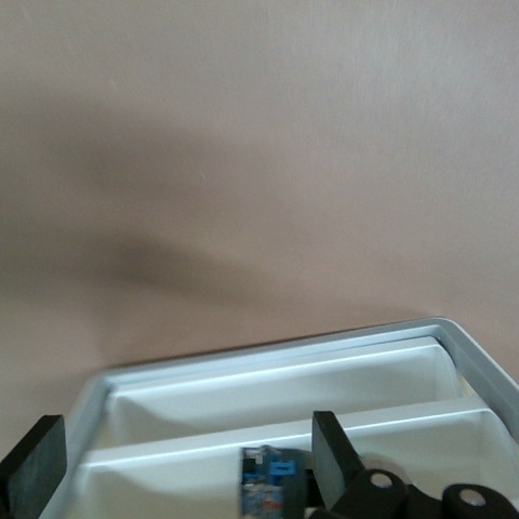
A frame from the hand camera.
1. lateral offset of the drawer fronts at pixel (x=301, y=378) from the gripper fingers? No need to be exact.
right by 7 cm
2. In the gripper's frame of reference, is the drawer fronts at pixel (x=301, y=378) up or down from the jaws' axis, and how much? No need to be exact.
down by 4 cm
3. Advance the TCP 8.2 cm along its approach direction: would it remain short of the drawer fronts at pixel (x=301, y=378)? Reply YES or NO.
YES
